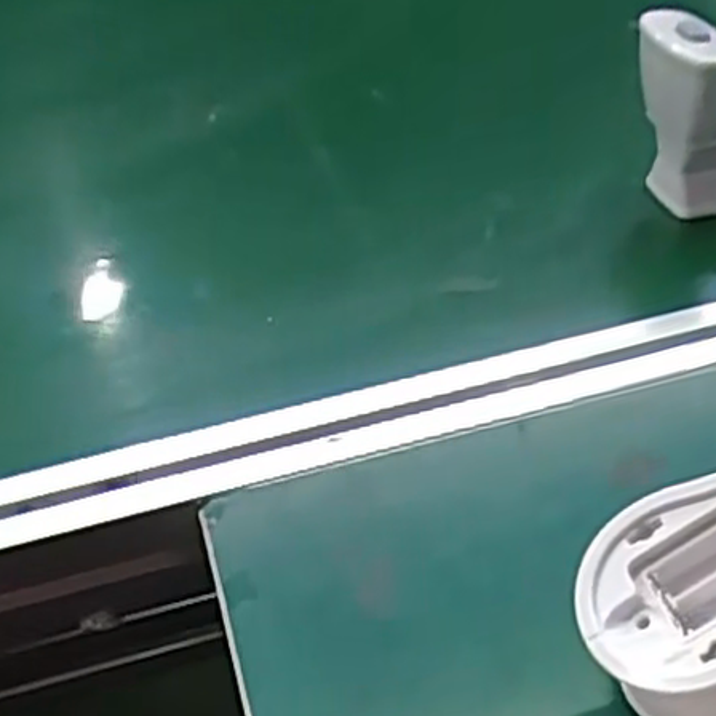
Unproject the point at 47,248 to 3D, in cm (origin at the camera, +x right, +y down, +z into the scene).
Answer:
(-22.7, -8.0, 80.1)

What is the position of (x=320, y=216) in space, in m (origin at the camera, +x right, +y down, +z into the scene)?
(-0.026, -0.100, 0.767)

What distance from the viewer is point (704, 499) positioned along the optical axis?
1.069 feet

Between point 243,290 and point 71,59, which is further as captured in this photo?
point 243,290

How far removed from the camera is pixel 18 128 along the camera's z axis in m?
0.741

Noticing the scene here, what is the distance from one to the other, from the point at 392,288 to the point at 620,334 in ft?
1.040

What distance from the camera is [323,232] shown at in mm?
782

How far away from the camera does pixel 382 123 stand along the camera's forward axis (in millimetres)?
727

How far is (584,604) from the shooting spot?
1.062ft

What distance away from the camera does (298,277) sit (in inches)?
32.07

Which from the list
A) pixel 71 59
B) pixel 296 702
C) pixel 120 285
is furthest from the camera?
pixel 120 285

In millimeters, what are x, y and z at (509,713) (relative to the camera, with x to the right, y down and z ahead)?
(92, 216, 649)

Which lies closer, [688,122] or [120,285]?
[688,122]

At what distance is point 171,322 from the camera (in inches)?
33.22

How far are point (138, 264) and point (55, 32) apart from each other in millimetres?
170

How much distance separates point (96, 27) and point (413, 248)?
0.263 metres

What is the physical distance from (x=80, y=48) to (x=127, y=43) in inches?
1.49

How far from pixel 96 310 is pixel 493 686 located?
0.406m

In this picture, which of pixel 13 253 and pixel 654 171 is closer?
pixel 654 171

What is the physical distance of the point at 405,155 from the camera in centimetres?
74.0

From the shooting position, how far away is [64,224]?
2.577ft

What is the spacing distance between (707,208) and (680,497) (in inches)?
11.20

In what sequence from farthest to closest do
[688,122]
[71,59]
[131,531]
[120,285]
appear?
[120,285], [71,59], [688,122], [131,531]
